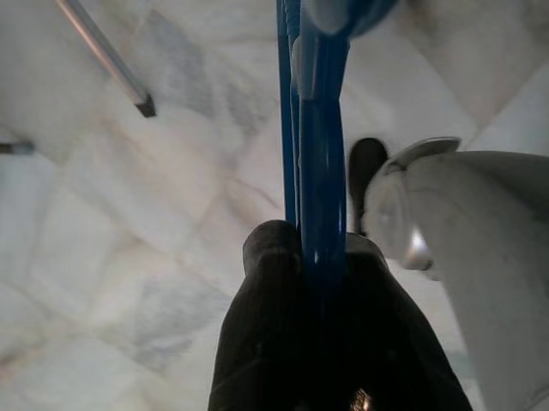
In this image, the depth of the marble floor seen at x=129, y=257 is roughly 684 mm.
In this image, the depth of pixel x=139, y=92 is roughly 578 mm.
In this image, the depth of pixel x=166, y=203 is roughly 652 mm.
In this image, the depth of pixel x=409, y=32 is roughly 547 mm.
In this image, the depth of pixel x=187, y=141 is roughly 623 mm.
